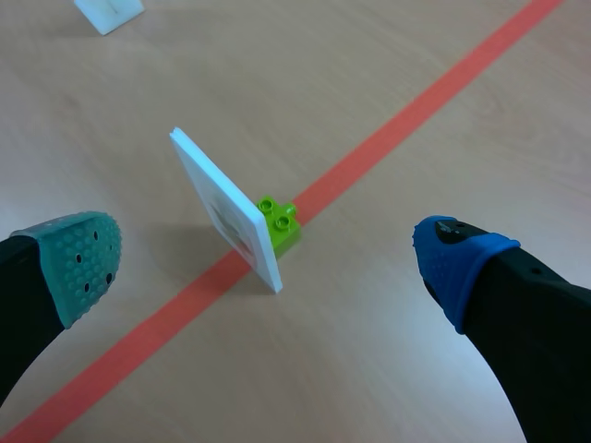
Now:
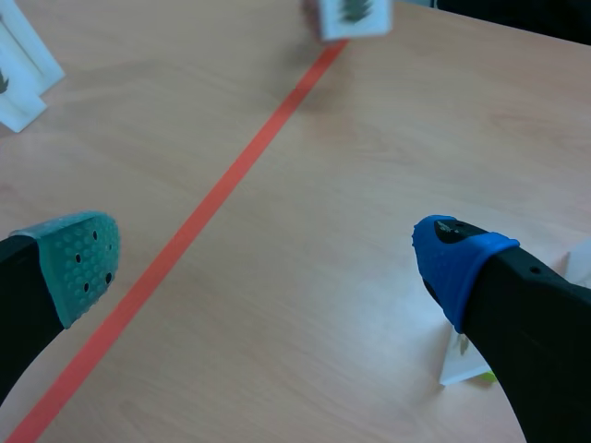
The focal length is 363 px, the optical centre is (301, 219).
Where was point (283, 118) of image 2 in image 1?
[447, 92]
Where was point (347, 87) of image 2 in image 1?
[553, 66]
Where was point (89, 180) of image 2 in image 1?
[168, 116]
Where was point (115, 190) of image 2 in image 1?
[197, 138]
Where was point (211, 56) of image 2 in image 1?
out of view
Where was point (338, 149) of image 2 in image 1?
[522, 160]
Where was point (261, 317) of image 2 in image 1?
[354, 395]
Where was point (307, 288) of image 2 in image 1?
[433, 371]
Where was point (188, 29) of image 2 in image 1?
out of view
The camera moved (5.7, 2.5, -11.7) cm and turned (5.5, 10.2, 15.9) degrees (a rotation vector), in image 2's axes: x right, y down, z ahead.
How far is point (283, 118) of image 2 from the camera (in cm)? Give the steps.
Same point in image 1: (447, 92)
Lens distortion: small
Without the rotation = (447, 92) rotated by (-5.5, -10.2, -15.9) degrees = (342, 111)
Disparity in x = 342 - 283 = 59 px
Pixels from centre = 342 - 301 = 41 px
Depth = (focal length · move right - pixels from centre · move ahead) / disparity = (363 · 5.7 - 41 · (-11.7)) / 59 = (2069.1 - (-479.7)) / 59 = 2548.8 / 59 = 43.2 cm
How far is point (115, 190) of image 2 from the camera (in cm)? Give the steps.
Same point in image 1: (197, 138)
Lens distortion: small
Without the rotation = (197, 138) rotated by (-5.5, -10.2, -15.9) degrees = (110, 211)
Disparity in y = 211 - 190 = 21 px
Pixels from centre = 211 - 219 = -8 px
Depth = (focal length · move down - pixels from centre · move ahead) / disparity = (363 · 2.5 - (-8) · (-11.7)) / 21 = (907.5 - 93.6) / 21 = 813.9 / 21 = 38.8 cm
